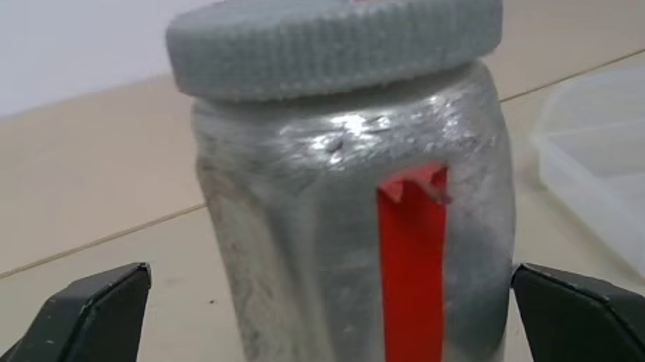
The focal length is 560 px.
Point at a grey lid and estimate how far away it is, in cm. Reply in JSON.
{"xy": [309, 39], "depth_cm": 6.0}
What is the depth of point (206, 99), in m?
0.070
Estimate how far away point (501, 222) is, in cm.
7.6
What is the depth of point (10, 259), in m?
0.263
